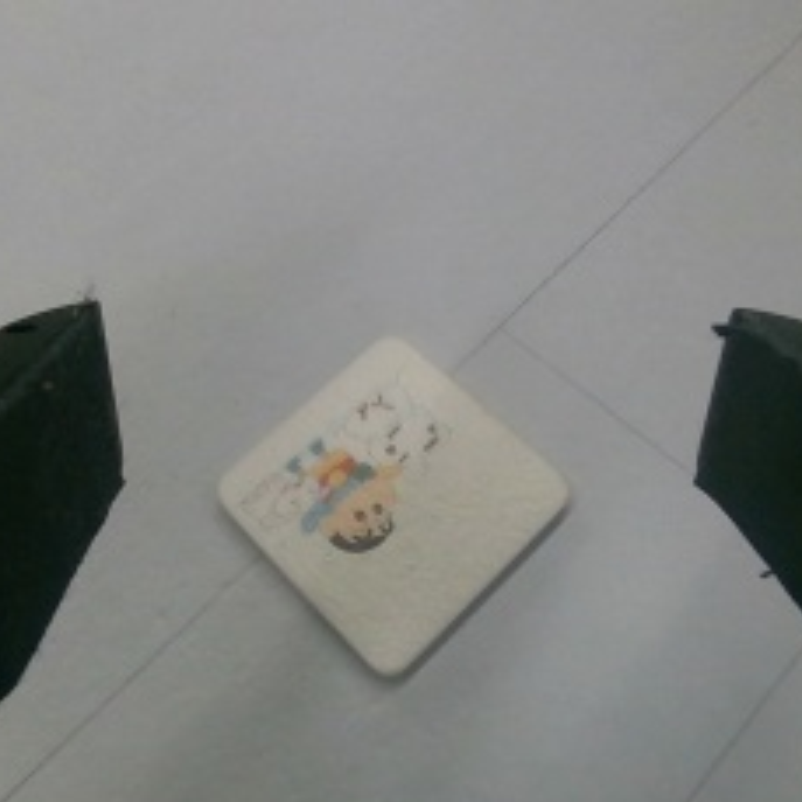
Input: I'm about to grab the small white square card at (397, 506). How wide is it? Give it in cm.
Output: about 6 centimeters
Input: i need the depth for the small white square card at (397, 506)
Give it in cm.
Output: about 16 centimeters
